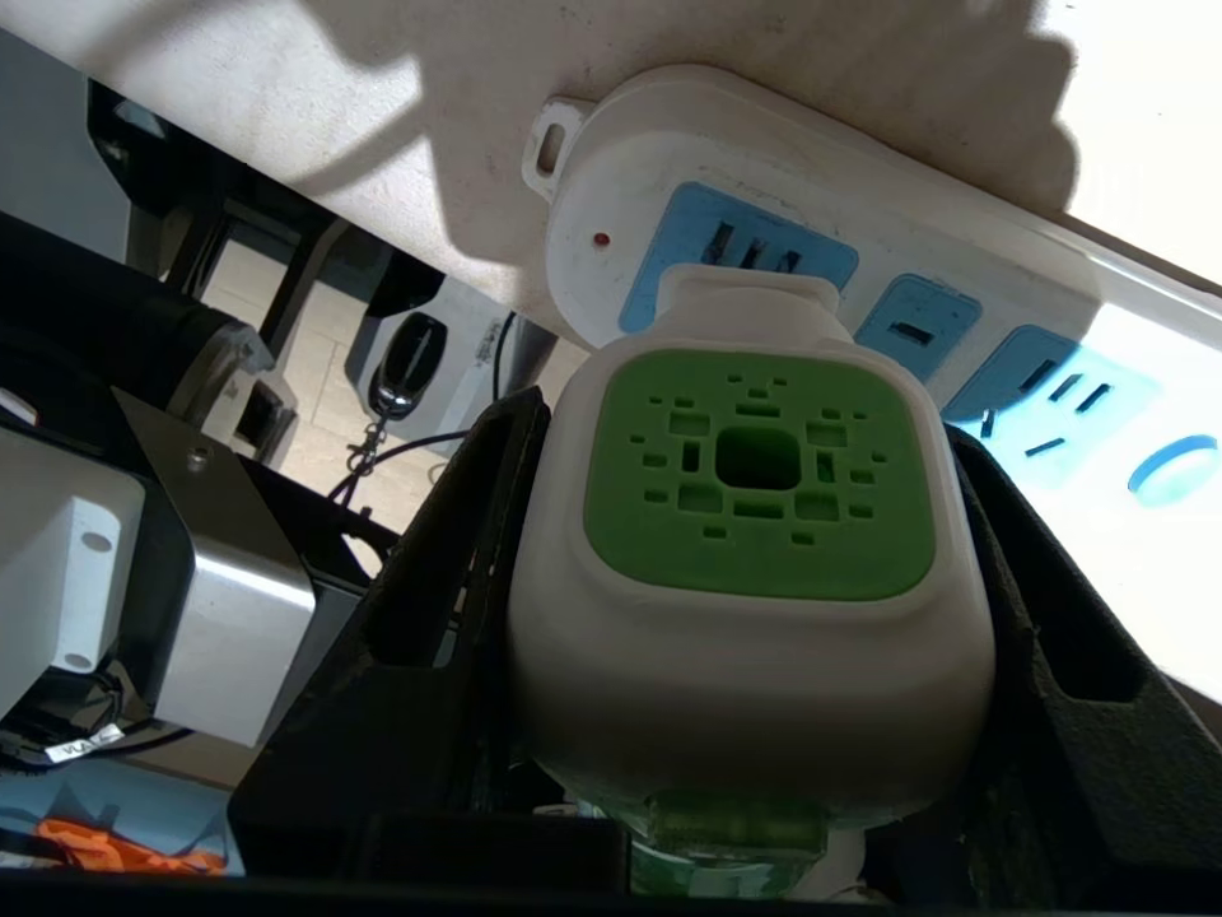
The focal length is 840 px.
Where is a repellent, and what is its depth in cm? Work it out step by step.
Location: (749, 575)
Edges: (512, 580), (982, 580)
Size in the image = 982 - 512 = 470 px
True size: about 4.7 cm
Distance = focal length * true size / size in the image = 840 * 4.7 / 470 = 8.4 cm
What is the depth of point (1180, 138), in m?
0.155
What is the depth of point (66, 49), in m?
0.171
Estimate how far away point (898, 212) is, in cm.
14.8
